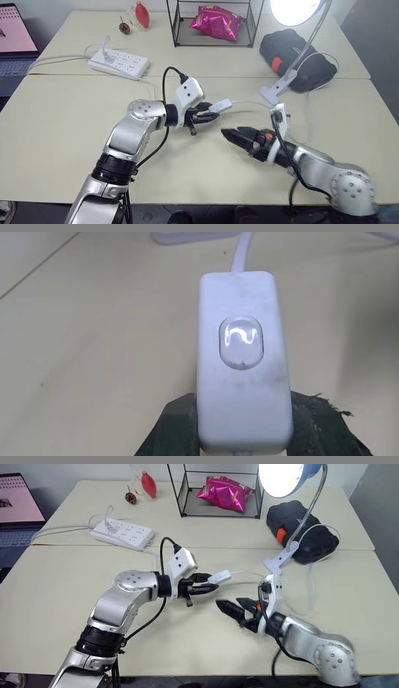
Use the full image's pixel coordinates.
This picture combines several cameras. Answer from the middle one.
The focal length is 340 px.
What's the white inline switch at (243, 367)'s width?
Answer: Roughly 23 mm.
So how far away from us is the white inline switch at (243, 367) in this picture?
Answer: It's roughly 85 mm from the lens.
